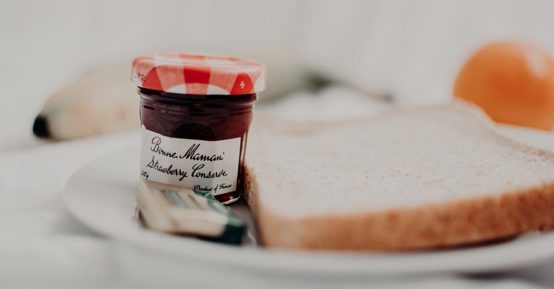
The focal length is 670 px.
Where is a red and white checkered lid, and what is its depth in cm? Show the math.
Position in the image: (198, 74)
Edges: (133, 71), (265, 77)
Size in pixels = √((265 − 133)² + (77 − 71)²) = 132 px
True size ≈ 4.5 cm
Distance from the camera = focal length × true size ÷ size in pixels = 670 × 4.5 ÷ 132 = 22.8 cm
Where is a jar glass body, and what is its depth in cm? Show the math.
Position in the image: (200, 121)
Edges: (138, 93), (246, 142)
Size in pixels = √((246 − 138)² + (142 − 93)²) = 119 px
True size ≈ 4.1 cm
Distance from the camera = focal length × true size ÷ size in pixels = 670 × 4.1 ÷ 119 = 23.1 cm
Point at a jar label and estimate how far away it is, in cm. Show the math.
Position in the image: (190, 162)
Edges: (141, 154), (237, 170)
Size in pixels = √((237 − 141)² + (170 − 154)²) = 97 px
True size ≈ 3.4 cm
Distance from the camera = focal length × true size ÷ size in pixels = 670 × 3.4 ÷ 97 = 23.5 cm
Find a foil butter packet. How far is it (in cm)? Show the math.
Position in the image: (187, 212)
Edges: (136, 196), (244, 231)
Size in pixels = √((244 − 136)² + (231 − 196)²) = 114 px
True size ≈ 3.5 cm
Distance from the camera = focal length × true size ÷ size in pixels = 670 × 3.5 ÷ 114 = 20.6 cm
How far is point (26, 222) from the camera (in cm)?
22.4
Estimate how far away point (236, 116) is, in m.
0.234
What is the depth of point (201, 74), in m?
0.222
